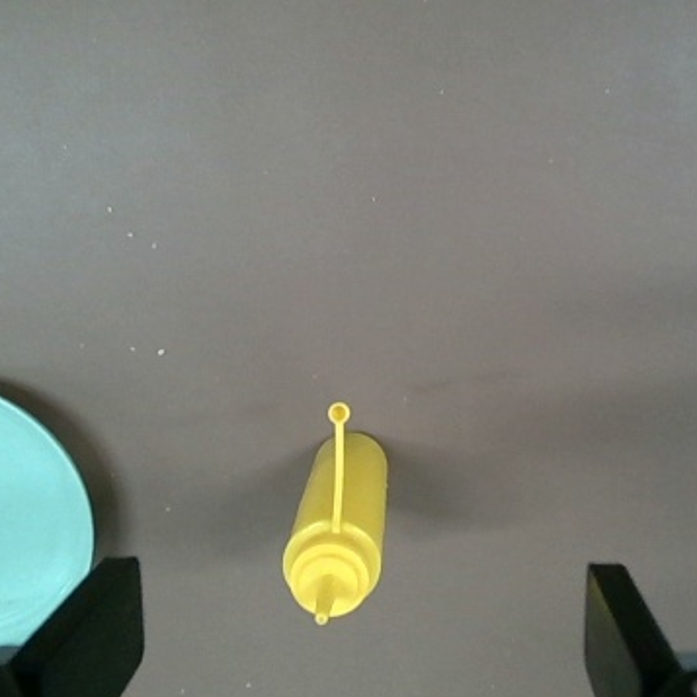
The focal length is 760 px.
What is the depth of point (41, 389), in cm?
48.8
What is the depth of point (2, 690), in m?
0.106
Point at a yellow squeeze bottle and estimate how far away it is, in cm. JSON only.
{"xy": [330, 561], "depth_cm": 34.9}
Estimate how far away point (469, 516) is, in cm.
50.7
